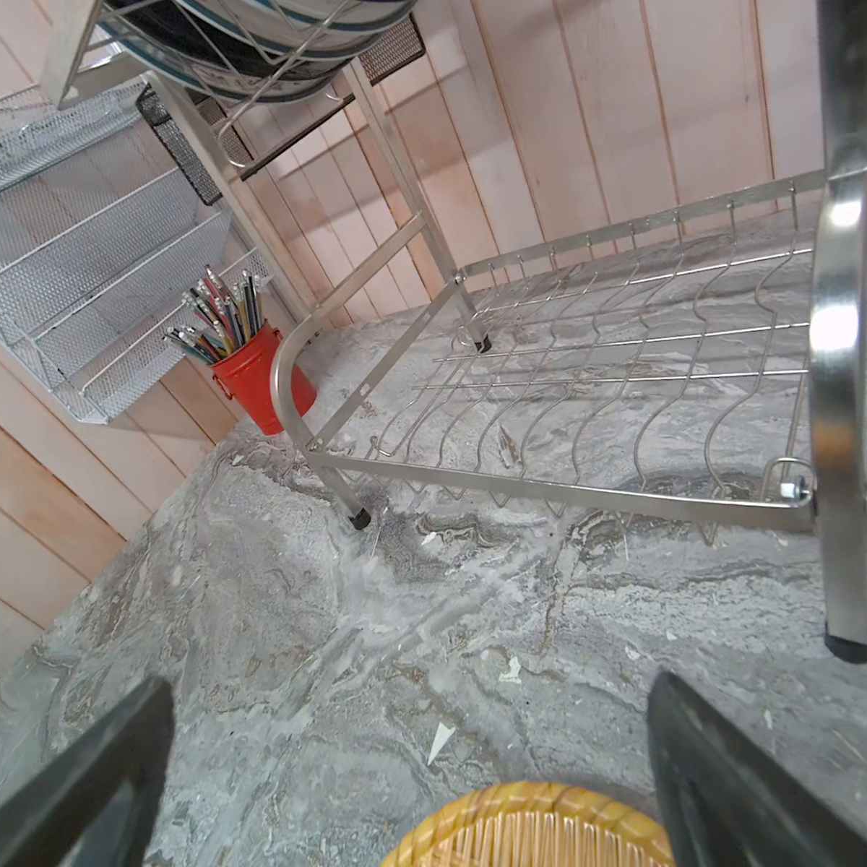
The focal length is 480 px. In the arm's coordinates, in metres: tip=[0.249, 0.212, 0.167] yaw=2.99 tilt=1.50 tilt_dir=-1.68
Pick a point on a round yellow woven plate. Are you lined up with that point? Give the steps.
Round yellow woven plate: at (516, 823)
Going straight down, the gripper lands: below the image
Offset right in the image ~ -0.026 m
Offset up in the image ~ 0.031 m
Image right, in the arm's axes = (cos(yaw), sin(yaw)) = (cos(2.99), sin(2.99)) = (-0.989, 0.151)
Image up, in the arm's axes = (-sin(yaw), cos(yaw)) = (-0.151, -0.989)
Move = offset right * image right + offset up * image up = -0.026 * (-0.989, 0.151) + 0.031 * (-0.151, -0.989) = (0.021, -0.035) m
Target = tip + move = (0.249, 0.212) + (0.021, -0.035) = (0.270, 0.177) m
Distance to move = sqrt(0.021**2 + (-0.035)**2) = 0.041 m
Lined up (within 0.02 m)? 0.041 >= 0.02, so no
